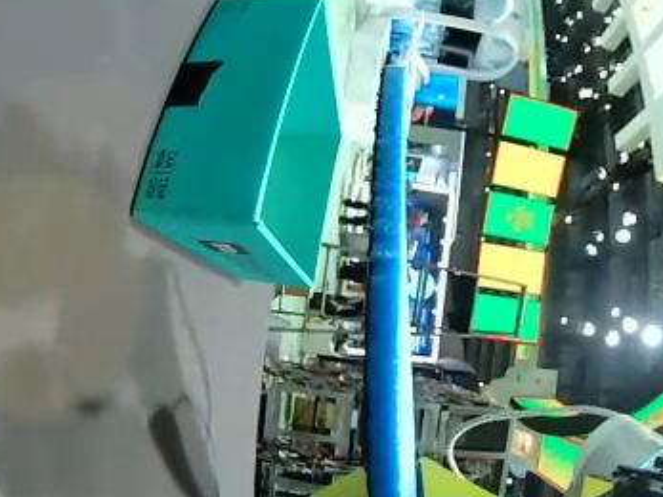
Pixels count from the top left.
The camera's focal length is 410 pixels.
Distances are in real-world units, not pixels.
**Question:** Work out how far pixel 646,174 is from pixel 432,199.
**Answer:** 3.78 metres

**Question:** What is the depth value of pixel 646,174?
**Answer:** 4.91 metres

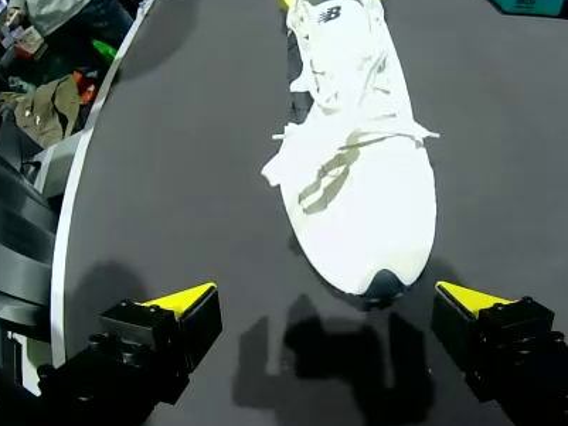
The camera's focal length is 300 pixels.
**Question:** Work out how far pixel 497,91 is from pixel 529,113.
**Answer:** 0.04 metres

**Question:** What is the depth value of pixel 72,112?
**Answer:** 1.17 metres

